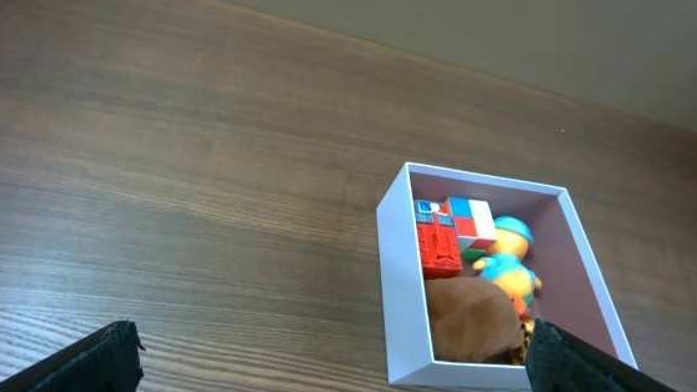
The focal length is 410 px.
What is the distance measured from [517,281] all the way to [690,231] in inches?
15.22

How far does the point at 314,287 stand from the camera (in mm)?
401

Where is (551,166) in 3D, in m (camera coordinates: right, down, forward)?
(0.300, -0.043, 0.607)

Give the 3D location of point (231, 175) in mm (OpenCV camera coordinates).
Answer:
(-130, -23, 447)

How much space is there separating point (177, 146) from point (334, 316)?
0.253 m

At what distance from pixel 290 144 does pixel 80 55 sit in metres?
0.280

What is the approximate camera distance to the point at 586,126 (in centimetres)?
69.1

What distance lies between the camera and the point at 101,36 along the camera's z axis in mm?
510

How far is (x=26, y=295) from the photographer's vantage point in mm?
327

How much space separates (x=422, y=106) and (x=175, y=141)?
348mm

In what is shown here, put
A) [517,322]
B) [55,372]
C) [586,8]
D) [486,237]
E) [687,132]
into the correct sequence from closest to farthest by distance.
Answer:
1. [55,372]
2. [517,322]
3. [486,237]
4. [586,8]
5. [687,132]

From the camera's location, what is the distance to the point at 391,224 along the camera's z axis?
420 millimetres

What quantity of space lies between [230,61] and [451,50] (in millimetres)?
358

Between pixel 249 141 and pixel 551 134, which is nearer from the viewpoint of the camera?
pixel 249 141

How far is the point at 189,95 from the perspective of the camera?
49.5 cm

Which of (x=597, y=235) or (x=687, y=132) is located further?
(x=687, y=132)

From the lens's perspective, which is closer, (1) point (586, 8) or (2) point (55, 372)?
(2) point (55, 372)

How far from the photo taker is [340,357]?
0.370 metres

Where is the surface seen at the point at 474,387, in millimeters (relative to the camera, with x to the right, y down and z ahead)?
(120, 184, 389)

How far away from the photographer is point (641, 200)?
62.0 cm

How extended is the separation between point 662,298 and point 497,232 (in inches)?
10.23

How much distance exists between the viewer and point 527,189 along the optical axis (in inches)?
17.53

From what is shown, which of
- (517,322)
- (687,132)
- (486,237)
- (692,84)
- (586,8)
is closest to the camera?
(517,322)
